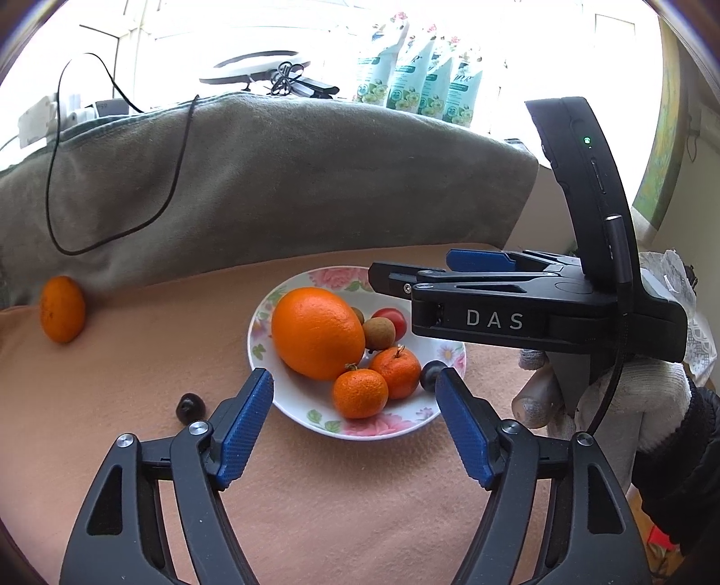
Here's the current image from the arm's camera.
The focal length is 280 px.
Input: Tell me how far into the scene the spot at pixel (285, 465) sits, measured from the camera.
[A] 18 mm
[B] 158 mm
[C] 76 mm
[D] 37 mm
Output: B
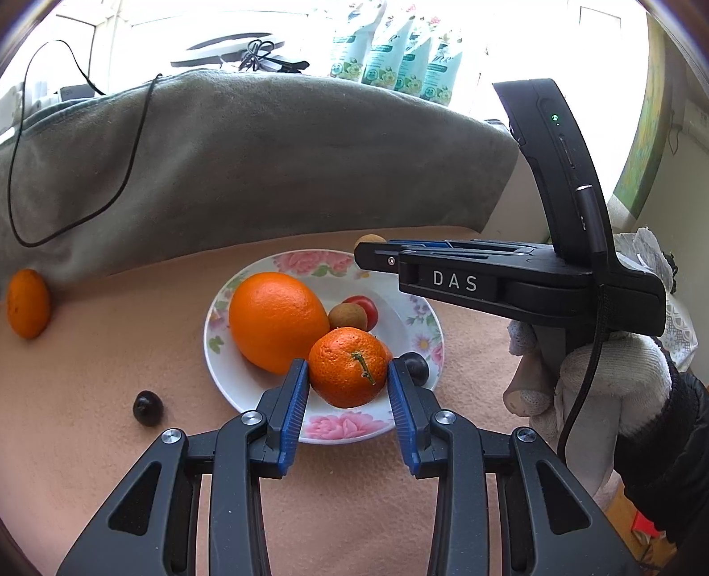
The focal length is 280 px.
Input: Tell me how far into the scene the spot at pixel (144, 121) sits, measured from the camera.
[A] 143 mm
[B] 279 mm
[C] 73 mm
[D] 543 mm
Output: A
